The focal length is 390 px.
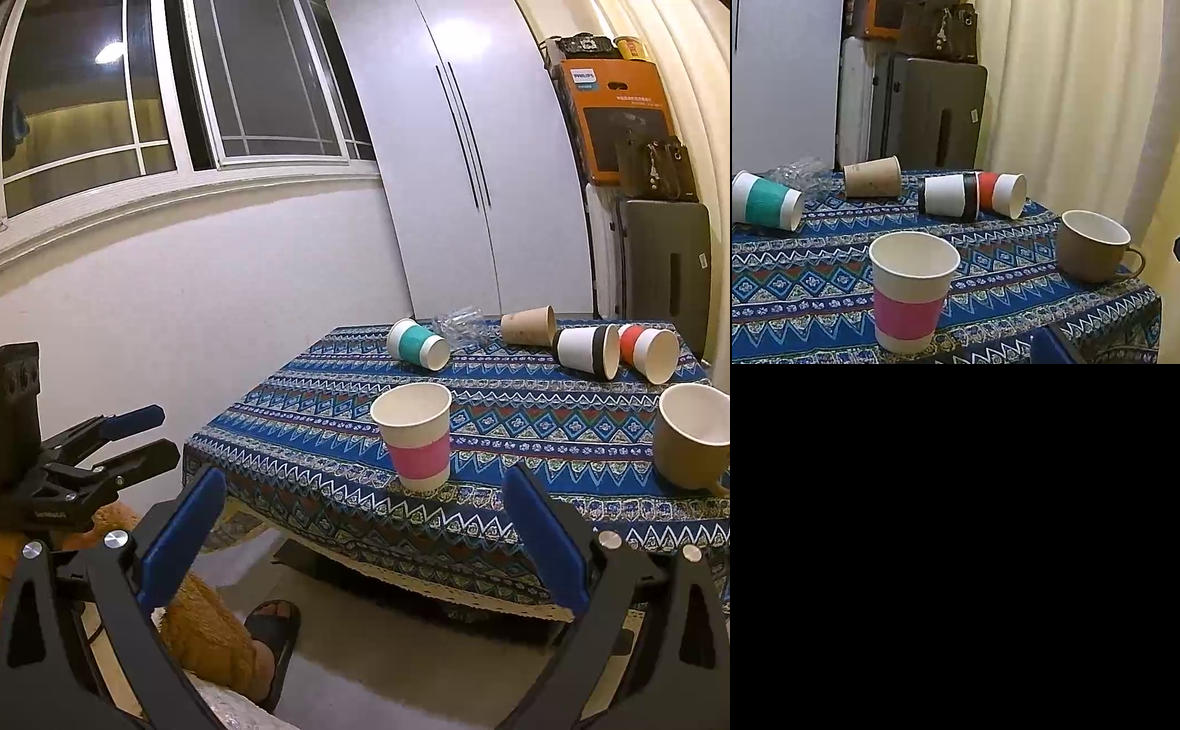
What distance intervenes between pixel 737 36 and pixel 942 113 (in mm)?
928

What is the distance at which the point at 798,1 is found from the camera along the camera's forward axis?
4.786ft

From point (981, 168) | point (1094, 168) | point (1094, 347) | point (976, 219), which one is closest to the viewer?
point (1094, 347)

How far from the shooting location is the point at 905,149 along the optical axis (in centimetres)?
141.7

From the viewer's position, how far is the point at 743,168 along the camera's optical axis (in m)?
1.581

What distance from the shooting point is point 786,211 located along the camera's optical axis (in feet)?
1.498

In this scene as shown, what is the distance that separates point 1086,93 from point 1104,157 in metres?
0.205

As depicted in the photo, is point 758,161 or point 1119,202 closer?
point 1119,202

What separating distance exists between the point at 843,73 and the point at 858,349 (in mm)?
1583

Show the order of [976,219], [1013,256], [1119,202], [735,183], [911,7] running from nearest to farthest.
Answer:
[735,183] < [1013,256] < [976,219] < [1119,202] < [911,7]

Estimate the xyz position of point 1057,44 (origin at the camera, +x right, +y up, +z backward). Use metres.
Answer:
(0.350, 0.451, -1.199)

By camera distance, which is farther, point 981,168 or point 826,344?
point 981,168

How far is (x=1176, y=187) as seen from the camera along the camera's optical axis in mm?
890

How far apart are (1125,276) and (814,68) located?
1.537 m

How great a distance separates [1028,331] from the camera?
37.4 cm

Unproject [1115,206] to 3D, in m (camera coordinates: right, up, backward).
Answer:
(0.463, -0.058, -1.054)

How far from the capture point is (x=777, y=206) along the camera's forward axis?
454mm

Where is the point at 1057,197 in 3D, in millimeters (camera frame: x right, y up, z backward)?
(341, -47, -1267)

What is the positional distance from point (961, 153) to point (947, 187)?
95.7cm

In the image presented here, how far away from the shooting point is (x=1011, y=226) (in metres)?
0.613

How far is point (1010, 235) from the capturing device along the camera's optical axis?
585 millimetres

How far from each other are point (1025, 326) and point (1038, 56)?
1.116 meters

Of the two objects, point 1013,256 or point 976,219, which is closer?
point 1013,256
